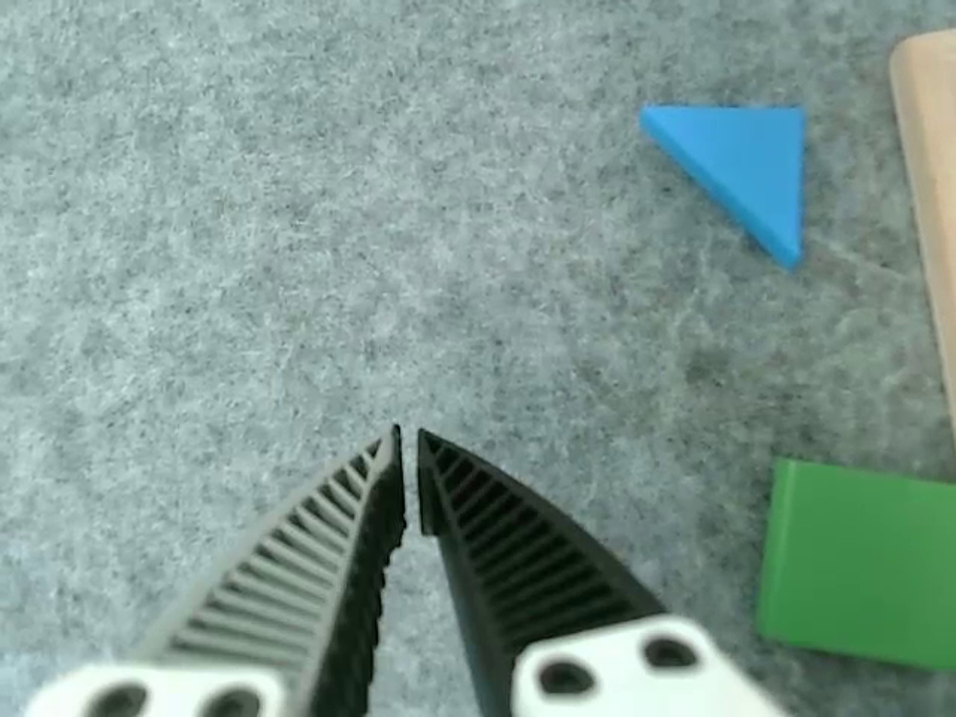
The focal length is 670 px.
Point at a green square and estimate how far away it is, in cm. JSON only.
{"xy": [858, 581], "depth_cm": 12.9}
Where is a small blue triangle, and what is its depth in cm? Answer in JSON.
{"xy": [741, 153], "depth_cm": 14.6}
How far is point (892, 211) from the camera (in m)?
0.149
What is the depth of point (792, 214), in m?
0.142
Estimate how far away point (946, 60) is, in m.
0.143
